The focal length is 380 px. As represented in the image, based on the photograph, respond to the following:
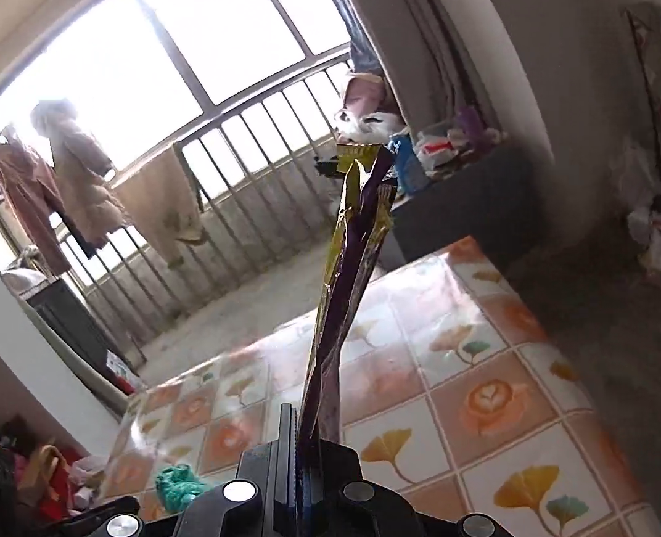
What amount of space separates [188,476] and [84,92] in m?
2.570

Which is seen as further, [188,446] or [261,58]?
[261,58]

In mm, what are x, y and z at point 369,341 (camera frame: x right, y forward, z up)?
(49, 469, -90)

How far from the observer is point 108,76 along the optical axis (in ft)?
6.396

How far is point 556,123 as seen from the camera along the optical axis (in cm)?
104.9

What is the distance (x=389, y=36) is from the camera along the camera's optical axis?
123.6 cm

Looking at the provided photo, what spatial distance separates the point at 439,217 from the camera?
115.8 centimetres

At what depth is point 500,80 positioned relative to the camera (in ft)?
3.612

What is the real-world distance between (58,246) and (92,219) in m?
0.254

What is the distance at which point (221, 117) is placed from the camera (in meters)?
2.198

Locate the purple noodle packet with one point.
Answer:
[343, 314]

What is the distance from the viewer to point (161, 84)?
206.2 cm

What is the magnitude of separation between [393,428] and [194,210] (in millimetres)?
2143

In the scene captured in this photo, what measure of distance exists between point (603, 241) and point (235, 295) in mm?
2189

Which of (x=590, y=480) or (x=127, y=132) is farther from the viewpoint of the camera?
(x=127, y=132)

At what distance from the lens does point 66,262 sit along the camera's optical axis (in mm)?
1641

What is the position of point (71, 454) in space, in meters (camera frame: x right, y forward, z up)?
(-0.977, 1.054, -0.669)

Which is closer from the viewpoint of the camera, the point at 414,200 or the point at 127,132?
the point at 414,200
